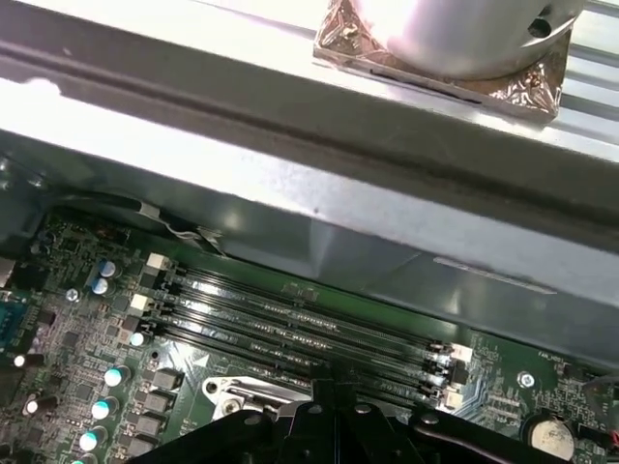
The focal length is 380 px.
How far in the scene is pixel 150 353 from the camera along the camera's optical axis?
0.190m

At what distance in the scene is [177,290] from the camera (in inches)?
7.57

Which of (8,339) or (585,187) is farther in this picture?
(8,339)

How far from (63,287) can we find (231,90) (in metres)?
0.192

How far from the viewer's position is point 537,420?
0.181m

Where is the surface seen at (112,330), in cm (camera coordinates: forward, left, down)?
(19.1, 9.9, 4.7)

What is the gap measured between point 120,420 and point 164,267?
0.077 m

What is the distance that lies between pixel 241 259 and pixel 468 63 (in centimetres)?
17.9

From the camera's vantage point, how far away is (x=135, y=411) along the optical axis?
183 mm

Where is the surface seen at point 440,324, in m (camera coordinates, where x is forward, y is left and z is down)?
(0.191, -0.066, 0.044)

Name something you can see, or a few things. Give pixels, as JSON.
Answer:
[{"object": "case wall", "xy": [319, 223]}]

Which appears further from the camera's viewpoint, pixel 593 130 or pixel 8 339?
pixel 593 130

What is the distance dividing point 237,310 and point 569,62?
0.267 m

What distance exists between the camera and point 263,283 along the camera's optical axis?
0.197m

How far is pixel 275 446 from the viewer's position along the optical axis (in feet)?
0.336

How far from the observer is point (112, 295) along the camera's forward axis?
0.196 meters

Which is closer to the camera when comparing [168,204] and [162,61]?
[162,61]

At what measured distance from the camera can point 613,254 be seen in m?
0.049
